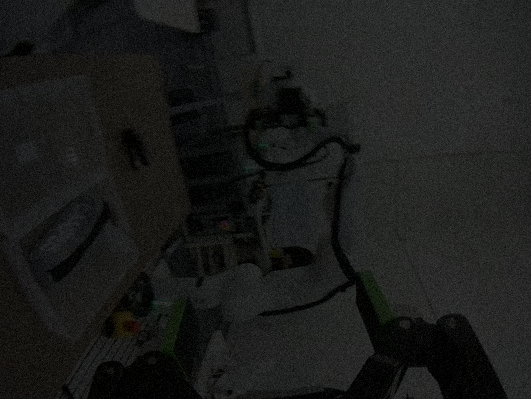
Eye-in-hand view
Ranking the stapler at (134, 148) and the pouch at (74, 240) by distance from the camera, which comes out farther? The stapler
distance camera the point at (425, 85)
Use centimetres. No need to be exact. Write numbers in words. Three hundred forty centimetres
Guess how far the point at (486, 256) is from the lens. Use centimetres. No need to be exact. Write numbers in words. Three hundred twenty-eight centimetres
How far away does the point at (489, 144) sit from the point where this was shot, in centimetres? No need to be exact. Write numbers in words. Three hundred fifty-four centimetres
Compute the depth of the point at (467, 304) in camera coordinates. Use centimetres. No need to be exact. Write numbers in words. Two hundred seventy-four centimetres
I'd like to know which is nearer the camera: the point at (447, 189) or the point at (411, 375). The point at (411, 375)
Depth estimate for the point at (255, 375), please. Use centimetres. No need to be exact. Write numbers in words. One hundred three centimetres
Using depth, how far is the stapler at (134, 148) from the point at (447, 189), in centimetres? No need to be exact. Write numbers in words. Four hundred forty-five centimetres
